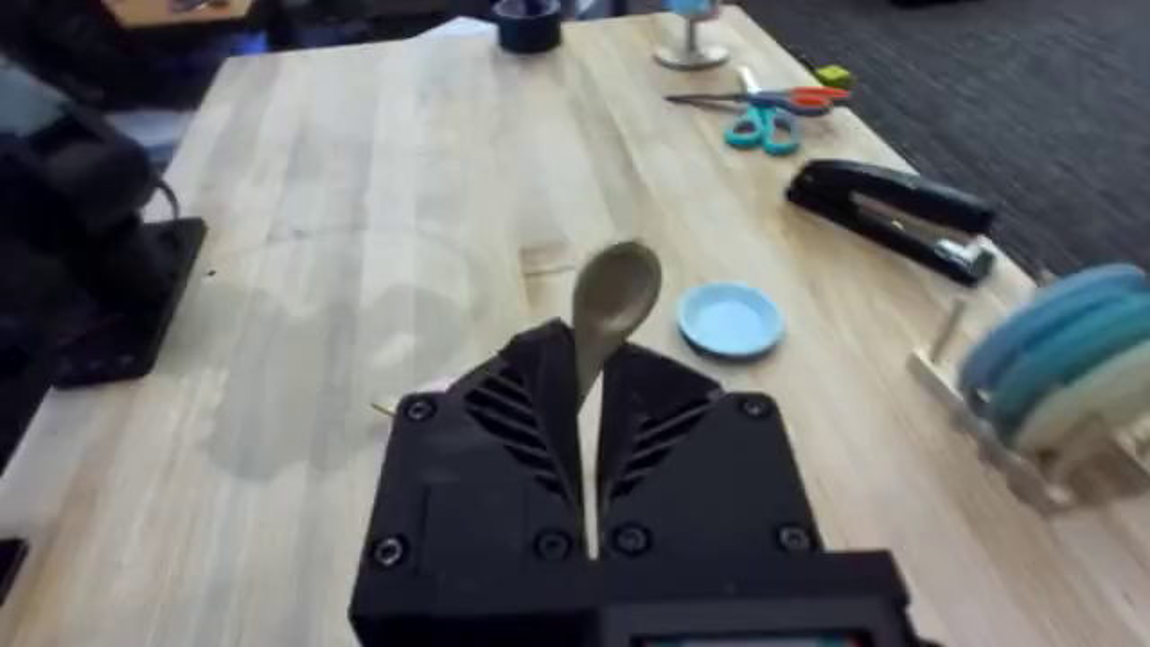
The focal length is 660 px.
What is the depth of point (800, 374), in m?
0.466
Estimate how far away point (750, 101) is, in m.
0.748
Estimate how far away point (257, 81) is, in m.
0.879
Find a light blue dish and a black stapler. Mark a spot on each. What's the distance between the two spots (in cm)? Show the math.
Light blue dish: pixel (730, 322), depth ≈ 50.3 cm
Black stapler: pixel (895, 218), depth ≈ 56.0 cm
Difference across the image ≈ 17.7 cm
Depth difference = 56.0 − 50.3 = 5.7 cm
Straight-line distance = √(difference across the image² + depth difference²) = √(17.7² + 5.7²) = 18.6 cm
